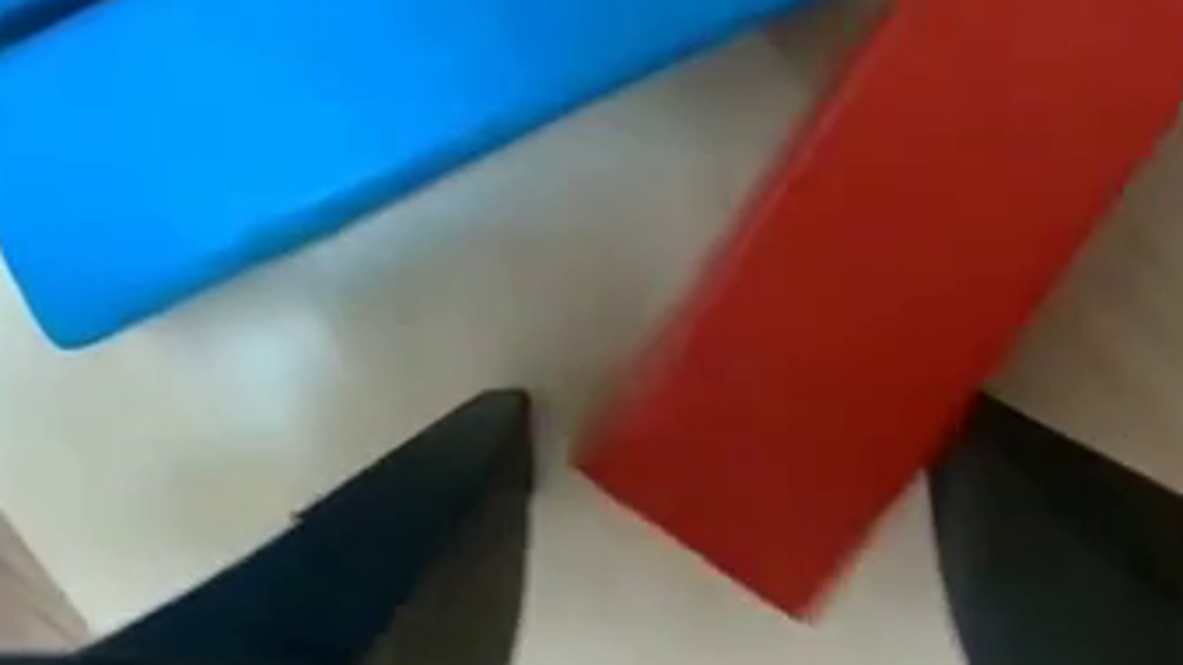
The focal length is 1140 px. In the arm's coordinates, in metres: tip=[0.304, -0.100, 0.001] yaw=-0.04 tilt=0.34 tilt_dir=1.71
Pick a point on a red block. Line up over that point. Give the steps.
Red block: at (953, 264)
Going straight down, the gripper lands at: (734, 435)
Gap right in the image ≈ 0.017 m
Gap up in the image ≈ 0.017 m
Image right, in the arm's axes = (cos(yaw), sin(yaw)) = (cos(-0.04), sin(-0.04)) = (0.999, -0.040)
Image up, in the arm's axes = (-sin(yaw), cos(yaw)) = (0.040, 0.999)
Move = gap right × image right + gap up × image up = 0.017 × (0.999, -0.040) + 0.017 × (0.040, 0.999) = (0.018, 0.016) m
Goal = tip + move = (0.304, -0.100) + (0.018, 0.016) = (0.322, -0.084) m
Length of the move = √(0.018² + 0.016²) = 0.024 m
Lined up before moving (within 0.02 m)? 0.024 ≥ 0.02, so no
